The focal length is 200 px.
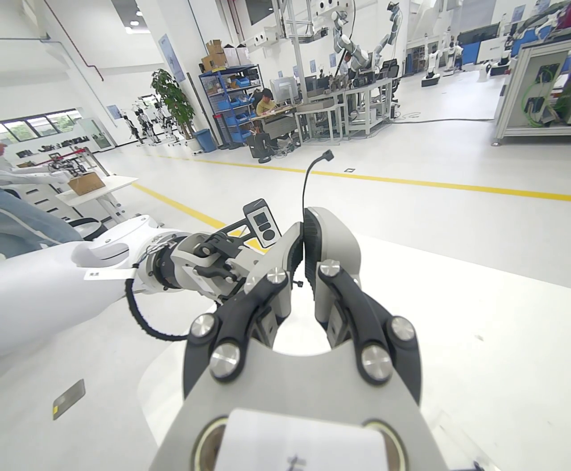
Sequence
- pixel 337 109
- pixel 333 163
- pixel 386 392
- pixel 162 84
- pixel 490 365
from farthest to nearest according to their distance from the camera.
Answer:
pixel 162 84 > pixel 337 109 > pixel 333 163 > pixel 490 365 > pixel 386 392

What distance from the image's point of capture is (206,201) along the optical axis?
2.732 meters

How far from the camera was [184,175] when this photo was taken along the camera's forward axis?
157.03 inches

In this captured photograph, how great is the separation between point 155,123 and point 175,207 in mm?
5062

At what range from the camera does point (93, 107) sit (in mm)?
5130

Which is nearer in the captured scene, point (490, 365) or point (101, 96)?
point (490, 365)

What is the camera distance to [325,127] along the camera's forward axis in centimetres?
416.4

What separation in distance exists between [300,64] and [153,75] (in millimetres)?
3367

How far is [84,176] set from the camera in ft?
6.930

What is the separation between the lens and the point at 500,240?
131.3 centimetres

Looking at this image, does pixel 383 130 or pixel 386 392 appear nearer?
pixel 386 392

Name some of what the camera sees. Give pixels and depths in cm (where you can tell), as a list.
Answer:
- small white tag [94,275]: 21.1 cm
- black zip tie [328,155]

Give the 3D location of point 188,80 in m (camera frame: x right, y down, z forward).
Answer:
(-2.560, -3.143, 4.479)

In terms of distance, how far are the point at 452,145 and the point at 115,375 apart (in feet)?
12.846

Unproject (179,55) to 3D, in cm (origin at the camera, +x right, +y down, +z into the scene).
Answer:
(-260.1, -350.0, 422.3)

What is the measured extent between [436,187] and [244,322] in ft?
7.681

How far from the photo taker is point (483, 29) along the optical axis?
4.601 meters

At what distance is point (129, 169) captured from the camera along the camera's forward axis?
4.846 m
